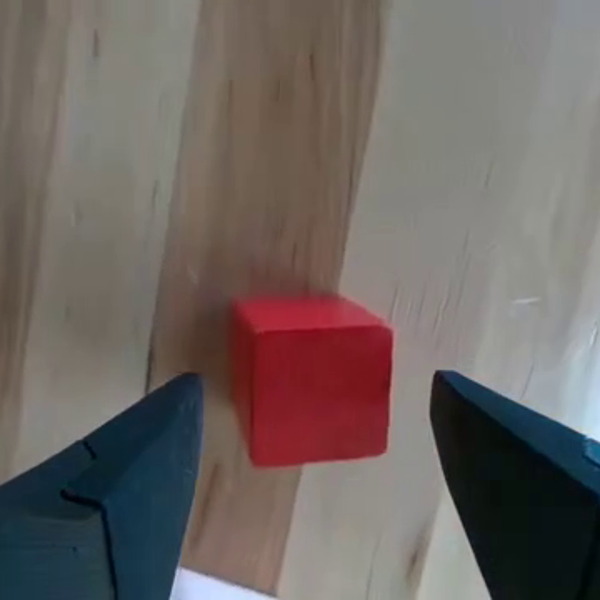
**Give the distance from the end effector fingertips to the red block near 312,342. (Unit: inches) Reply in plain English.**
Distance from the claw tips to the red block near 312,342 is estimated at 0.4 in.

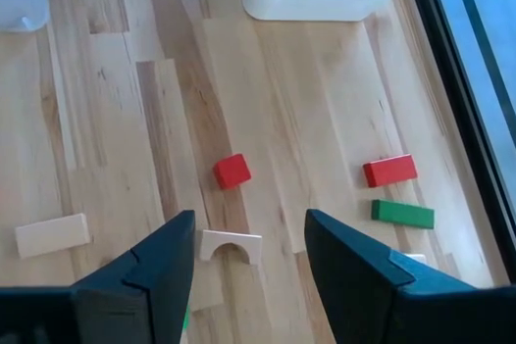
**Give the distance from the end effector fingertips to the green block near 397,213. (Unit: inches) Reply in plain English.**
Distance from the claw tips to the green block near 397,213 is estimated at 13.1 in.

